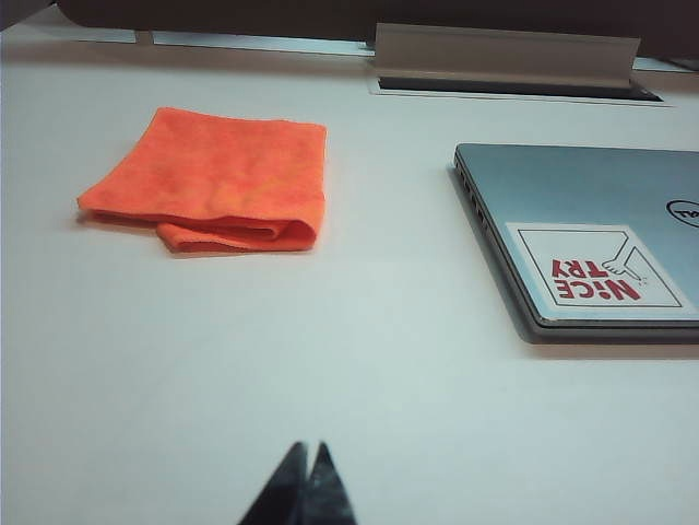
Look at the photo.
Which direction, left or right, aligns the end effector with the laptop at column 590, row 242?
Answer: right
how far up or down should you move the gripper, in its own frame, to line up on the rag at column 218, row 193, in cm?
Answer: down by 5.3cm
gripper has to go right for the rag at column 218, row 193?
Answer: no
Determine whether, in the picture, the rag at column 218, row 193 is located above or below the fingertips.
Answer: above
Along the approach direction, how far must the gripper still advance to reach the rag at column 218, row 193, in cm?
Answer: roughly 28.2cm
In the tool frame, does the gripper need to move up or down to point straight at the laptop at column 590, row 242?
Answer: down
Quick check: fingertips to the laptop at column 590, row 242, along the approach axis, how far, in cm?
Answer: roughly 24.0cm
